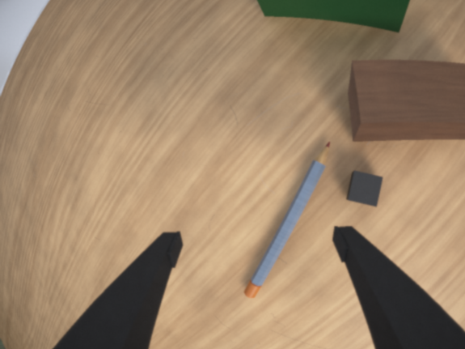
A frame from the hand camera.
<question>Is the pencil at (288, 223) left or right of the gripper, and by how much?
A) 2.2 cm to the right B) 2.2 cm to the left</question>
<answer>A</answer>
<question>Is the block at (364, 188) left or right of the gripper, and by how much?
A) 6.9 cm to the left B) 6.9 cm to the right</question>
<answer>B</answer>
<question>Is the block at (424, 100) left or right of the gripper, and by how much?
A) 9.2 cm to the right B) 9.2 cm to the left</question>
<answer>A</answer>
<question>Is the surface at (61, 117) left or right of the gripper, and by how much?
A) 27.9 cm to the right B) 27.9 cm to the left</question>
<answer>B</answer>
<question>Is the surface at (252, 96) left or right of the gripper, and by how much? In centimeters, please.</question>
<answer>0.2 cm to the left</answer>
